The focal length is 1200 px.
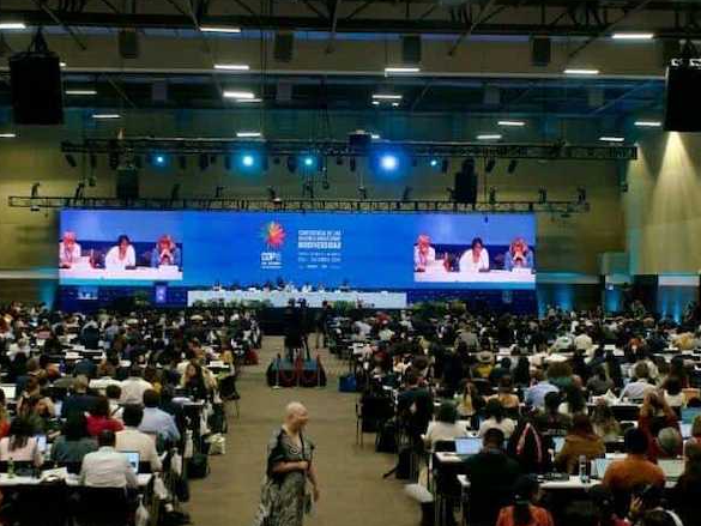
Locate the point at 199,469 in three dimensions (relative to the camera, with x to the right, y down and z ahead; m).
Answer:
(-1.71, 2.33, 13.66)

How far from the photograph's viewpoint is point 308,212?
4080 cm

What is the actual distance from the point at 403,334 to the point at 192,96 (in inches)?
678

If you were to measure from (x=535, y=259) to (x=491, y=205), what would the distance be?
7.79 ft

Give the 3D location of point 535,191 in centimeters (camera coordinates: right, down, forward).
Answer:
(670, -261, 4384)

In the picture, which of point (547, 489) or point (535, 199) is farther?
point (535, 199)

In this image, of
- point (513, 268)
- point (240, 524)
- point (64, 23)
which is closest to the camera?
point (240, 524)

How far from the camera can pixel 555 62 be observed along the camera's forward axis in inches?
1164

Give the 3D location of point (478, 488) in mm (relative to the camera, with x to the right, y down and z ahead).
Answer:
(931, 1637, 8813)

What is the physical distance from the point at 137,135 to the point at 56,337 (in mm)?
21331

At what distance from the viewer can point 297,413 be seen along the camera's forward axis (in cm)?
861

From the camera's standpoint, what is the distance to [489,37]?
29.1m

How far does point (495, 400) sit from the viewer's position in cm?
1018

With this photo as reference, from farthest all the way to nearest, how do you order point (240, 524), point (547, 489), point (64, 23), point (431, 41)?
point (431, 41) > point (64, 23) > point (240, 524) > point (547, 489)

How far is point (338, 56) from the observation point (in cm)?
2942

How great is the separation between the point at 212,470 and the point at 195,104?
2412 cm

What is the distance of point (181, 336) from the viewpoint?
21305mm

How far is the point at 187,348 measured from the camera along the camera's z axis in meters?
18.1

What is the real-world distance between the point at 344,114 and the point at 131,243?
8858mm

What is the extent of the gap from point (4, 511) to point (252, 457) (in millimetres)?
7038

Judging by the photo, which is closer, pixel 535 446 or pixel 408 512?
pixel 535 446

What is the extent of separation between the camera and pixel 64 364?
18750 mm

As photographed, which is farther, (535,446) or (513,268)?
(513,268)
